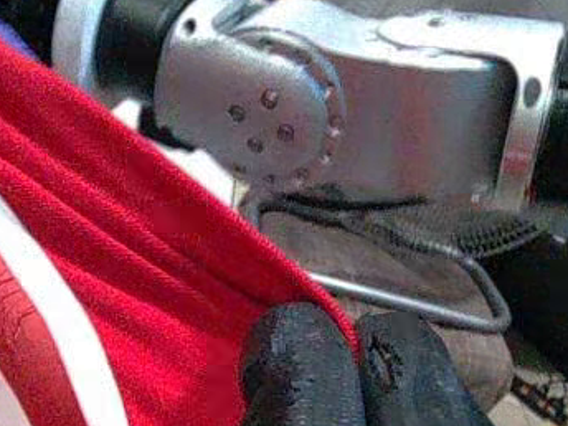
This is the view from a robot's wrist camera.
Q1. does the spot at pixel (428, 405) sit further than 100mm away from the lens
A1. Nope.

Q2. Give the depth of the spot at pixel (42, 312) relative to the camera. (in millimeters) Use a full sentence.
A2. The spot at pixel (42, 312) appears at a camera distance of 125mm.

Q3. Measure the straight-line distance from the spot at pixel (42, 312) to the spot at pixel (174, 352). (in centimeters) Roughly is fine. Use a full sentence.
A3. A string stretched from the spot at pixel (42, 312) to the spot at pixel (174, 352) would measure 3cm.

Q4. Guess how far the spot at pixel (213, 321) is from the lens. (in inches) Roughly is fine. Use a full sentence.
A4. The distance between the lens and the spot at pixel (213, 321) is 5in.

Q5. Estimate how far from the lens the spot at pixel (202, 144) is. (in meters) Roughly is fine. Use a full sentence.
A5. Seen from the camera, the spot at pixel (202, 144) lies at a depth of 0.24m.

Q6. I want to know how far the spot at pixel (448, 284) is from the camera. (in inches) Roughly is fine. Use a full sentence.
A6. The spot at pixel (448, 284) appears at a camera distance of 36in.

